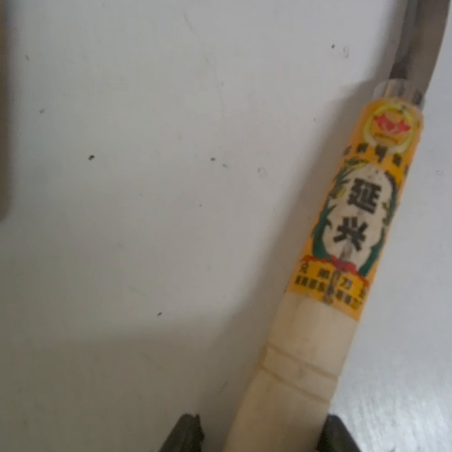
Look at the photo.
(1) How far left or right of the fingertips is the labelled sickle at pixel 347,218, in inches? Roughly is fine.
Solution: Right: 1 in.
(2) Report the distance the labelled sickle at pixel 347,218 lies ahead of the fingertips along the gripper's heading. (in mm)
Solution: 22 mm.
